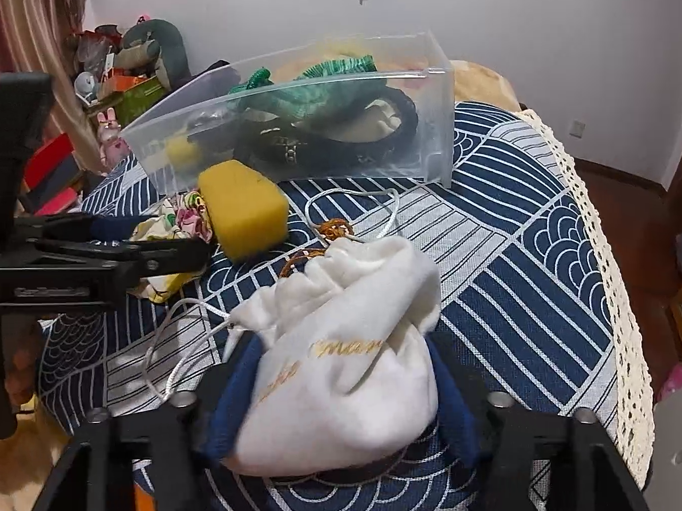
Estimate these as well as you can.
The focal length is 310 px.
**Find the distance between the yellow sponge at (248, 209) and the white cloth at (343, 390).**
About 10.6 cm apart.

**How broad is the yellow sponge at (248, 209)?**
roughly 4.0 cm

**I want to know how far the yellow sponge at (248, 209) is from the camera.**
15.1 cm.

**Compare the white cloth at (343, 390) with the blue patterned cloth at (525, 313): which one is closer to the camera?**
Going with the white cloth.

